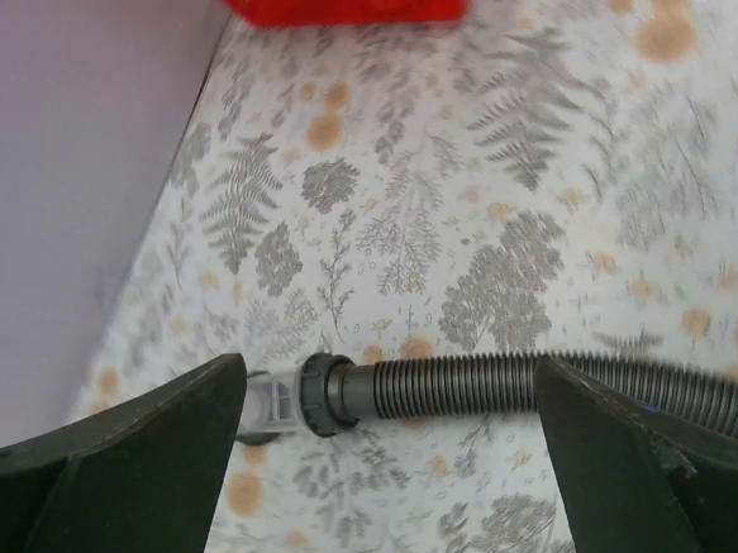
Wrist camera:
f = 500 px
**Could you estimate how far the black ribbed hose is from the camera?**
Roughly 14.2 inches

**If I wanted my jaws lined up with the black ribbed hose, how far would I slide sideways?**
2.5 inches to the right

